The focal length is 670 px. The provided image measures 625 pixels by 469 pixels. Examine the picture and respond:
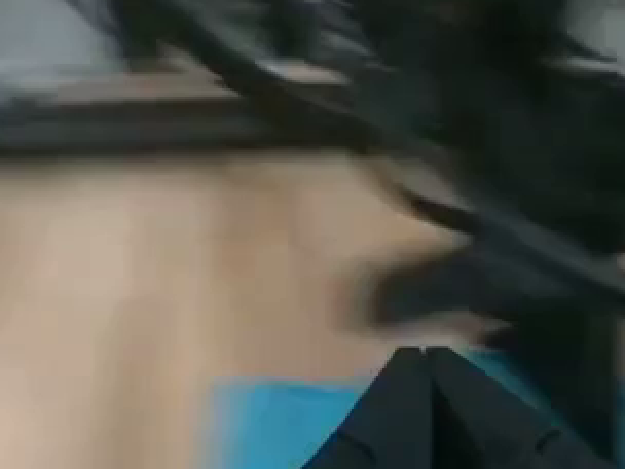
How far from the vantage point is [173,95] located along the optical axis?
497 millimetres

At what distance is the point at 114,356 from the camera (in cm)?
30.4

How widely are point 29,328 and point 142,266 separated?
6.7cm

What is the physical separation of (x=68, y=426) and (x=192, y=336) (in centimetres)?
6.9

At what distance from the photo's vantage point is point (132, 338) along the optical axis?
0.32m

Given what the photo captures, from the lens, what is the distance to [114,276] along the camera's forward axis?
358 millimetres

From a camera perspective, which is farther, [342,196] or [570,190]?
[342,196]

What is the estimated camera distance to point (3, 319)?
329mm

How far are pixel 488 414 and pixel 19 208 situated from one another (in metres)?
0.40

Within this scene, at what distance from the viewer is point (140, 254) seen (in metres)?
0.38

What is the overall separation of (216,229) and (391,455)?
340 millimetres

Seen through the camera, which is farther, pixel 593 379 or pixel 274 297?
pixel 274 297

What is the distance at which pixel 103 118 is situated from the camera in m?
0.49

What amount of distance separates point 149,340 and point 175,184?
160 mm

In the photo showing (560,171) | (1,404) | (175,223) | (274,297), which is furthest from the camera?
(175,223)

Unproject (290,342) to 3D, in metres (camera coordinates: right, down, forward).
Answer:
(-0.010, 0.050, 0.310)

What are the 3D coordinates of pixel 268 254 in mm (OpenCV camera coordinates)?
(-24, 11, 376)

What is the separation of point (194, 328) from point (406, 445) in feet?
0.85

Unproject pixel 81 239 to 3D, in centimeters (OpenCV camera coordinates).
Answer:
(-13.2, 0.3, 39.1)

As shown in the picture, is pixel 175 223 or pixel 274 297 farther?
pixel 175 223

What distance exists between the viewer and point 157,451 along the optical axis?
0.26 meters

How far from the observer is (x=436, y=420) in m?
0.08

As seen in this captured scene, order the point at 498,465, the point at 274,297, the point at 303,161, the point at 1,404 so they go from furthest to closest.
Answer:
the point at 303,161
the point at 274,297
the point at 1,404
the point at 498,465
